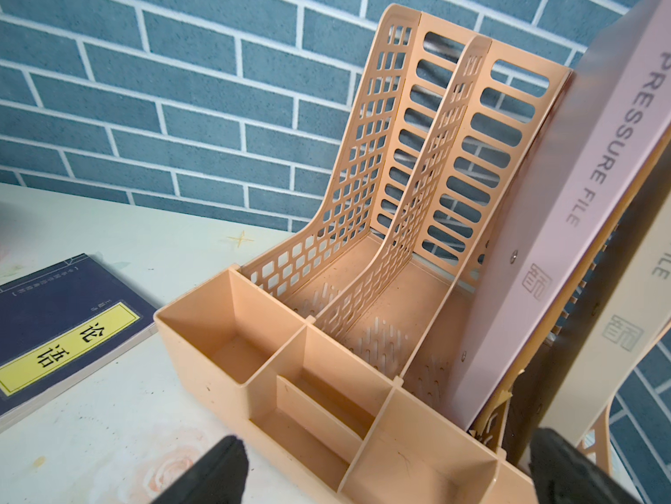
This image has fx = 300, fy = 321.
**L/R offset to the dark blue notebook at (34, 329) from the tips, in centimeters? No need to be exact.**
30 left

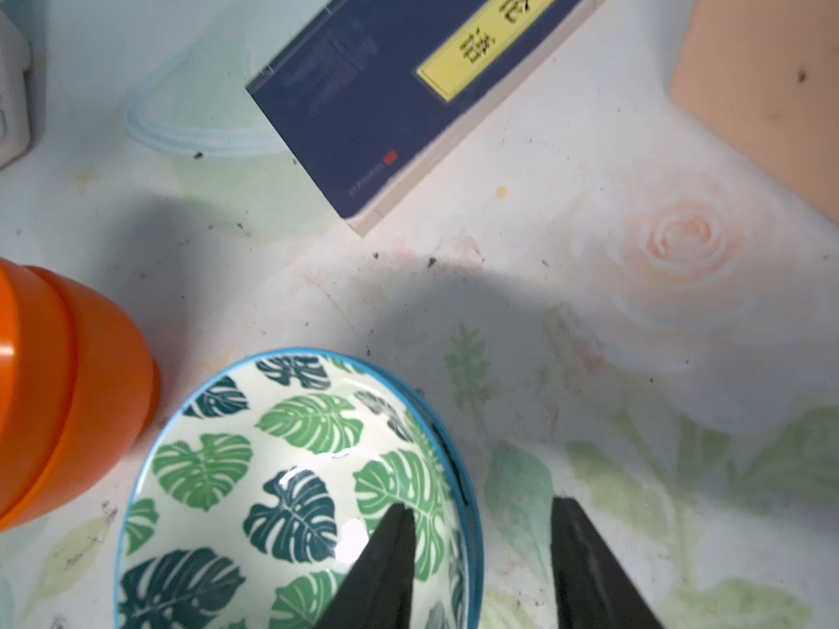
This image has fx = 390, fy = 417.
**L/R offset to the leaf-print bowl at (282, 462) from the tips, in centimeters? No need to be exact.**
8 left

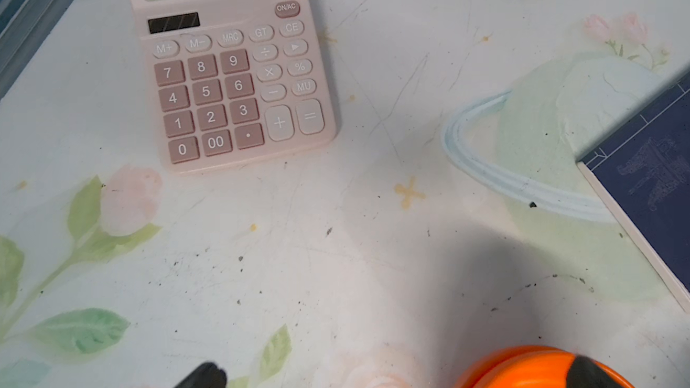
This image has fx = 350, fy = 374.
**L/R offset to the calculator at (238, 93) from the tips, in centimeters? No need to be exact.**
11 left

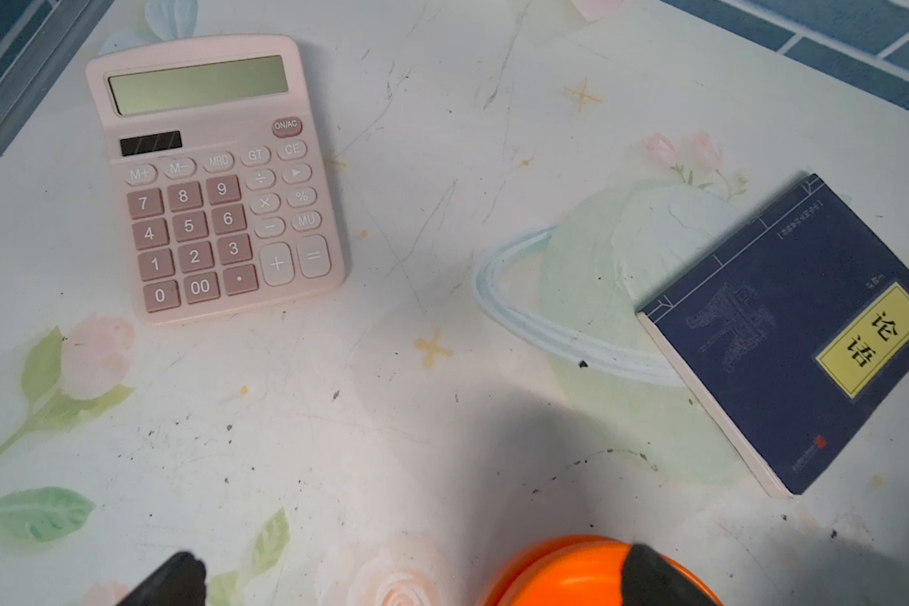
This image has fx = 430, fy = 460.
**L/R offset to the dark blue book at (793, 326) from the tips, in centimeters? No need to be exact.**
25 right

